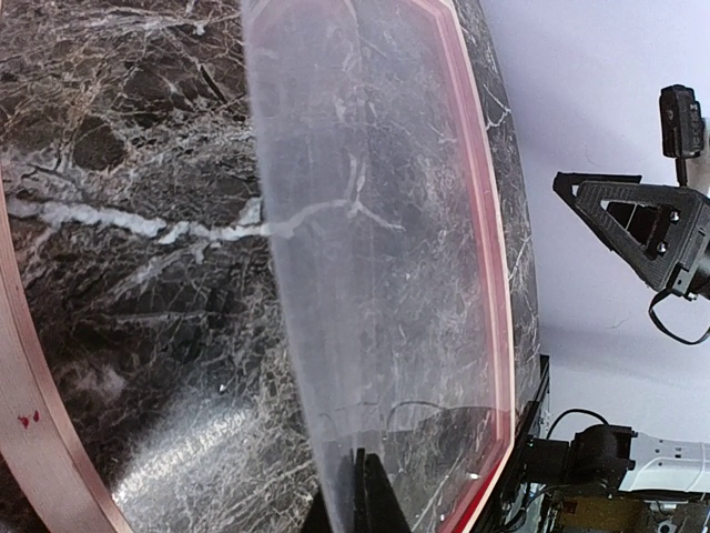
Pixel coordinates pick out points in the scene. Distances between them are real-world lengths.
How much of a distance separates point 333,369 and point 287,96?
11.9 cm

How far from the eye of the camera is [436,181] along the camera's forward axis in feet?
0.826

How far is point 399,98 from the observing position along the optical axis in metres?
0.221

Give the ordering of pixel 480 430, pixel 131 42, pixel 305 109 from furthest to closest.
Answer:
pixel 480 430, pixel 305 109, pixel 131 42

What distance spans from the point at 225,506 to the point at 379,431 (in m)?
0.096

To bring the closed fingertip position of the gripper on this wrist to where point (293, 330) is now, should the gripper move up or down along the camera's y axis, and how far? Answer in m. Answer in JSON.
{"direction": "up", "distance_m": 0.030}

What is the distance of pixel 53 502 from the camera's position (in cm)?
6.9

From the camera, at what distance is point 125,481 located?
0.089 metres

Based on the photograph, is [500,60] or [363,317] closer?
[363,317]

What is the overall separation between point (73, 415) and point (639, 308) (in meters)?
0.668

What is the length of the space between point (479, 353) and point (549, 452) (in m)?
0.237

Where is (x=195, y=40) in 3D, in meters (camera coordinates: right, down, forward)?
(-0.054, -0.082, 0.113)

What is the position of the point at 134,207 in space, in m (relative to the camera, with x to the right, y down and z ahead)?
(-0.062, -0.018, 0.099)

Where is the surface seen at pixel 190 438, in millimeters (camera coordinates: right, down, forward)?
(-51, 55, 109)

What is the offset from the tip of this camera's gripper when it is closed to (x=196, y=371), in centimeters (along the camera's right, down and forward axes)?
(-5.0, -2.1, 2.1)

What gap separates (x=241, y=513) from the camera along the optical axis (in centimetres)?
12.0

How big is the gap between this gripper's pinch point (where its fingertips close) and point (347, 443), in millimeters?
83

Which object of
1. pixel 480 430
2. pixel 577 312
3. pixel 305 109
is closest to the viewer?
pixel 305 109

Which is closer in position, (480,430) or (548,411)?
(480,430)

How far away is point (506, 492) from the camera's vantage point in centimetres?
37.0

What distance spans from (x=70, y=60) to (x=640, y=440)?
0.576 m

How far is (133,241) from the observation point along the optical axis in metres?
0.099

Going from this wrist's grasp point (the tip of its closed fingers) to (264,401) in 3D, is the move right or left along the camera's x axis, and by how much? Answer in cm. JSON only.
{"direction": "left", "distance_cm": 3.3}

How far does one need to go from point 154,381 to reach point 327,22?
0.597ft

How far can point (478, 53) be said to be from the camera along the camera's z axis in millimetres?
371

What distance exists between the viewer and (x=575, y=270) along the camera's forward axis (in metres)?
0.528
